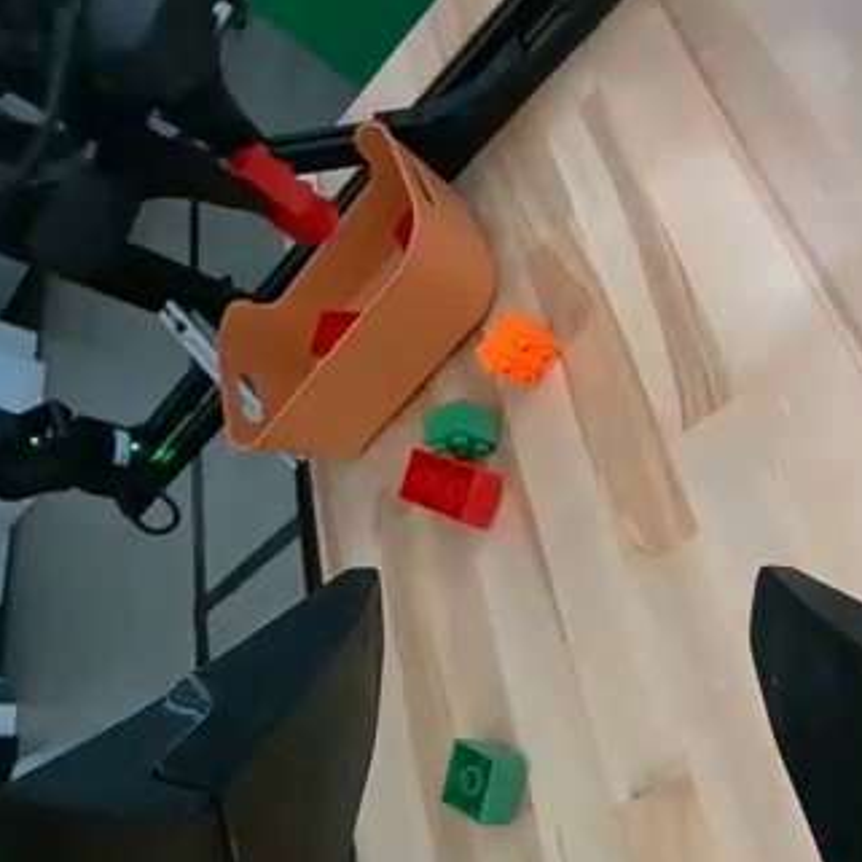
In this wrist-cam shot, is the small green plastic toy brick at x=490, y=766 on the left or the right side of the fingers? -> The small green plastic toy brick at x=490, y=766? left.
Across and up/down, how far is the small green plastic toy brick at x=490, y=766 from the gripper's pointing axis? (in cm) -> The gripper should go 1.9 cm to the left and 22.7 cm down.
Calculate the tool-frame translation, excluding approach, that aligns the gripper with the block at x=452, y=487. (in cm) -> The sideways and vertical offset from the gripper's axis to the block at x=452, y=487 is 4.1 cm to the left and 12.8 cm down.
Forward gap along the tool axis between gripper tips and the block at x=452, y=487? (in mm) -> 353 mm ahead.
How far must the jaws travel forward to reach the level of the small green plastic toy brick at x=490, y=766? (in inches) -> About 9.6 in along the axis.
